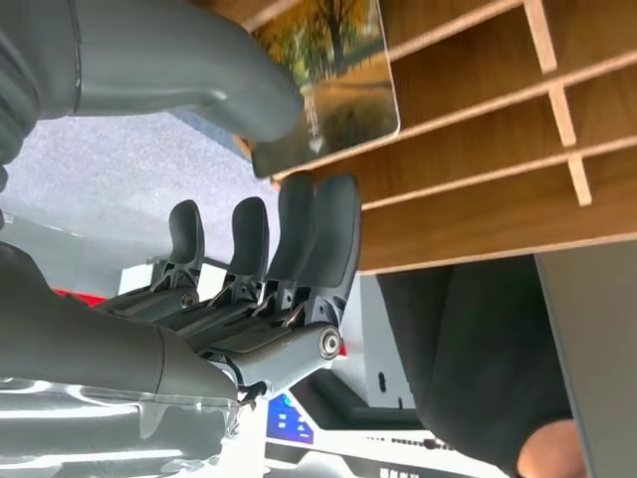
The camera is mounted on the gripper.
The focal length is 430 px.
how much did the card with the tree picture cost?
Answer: Can't tell the card's price from a photo.
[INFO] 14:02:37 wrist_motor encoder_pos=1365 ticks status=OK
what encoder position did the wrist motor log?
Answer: The wrist motor logged an encoder position of 1365 ticks.
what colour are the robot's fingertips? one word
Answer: Black
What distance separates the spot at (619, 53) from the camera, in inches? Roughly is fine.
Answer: roughly 4 inches
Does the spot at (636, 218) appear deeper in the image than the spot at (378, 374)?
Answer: nope
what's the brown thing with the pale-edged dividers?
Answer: wooden shelf with compartments
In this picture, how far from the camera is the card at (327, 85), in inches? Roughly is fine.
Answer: roughly 5 inches
